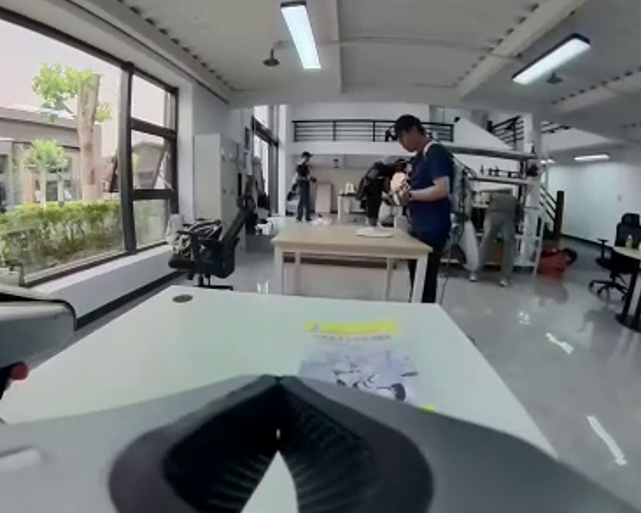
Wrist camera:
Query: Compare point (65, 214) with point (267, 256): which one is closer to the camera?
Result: point (65, 214)
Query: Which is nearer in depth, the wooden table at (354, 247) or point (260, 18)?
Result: the wooden table at (354, 247)
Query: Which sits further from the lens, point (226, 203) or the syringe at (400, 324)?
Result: not in frame
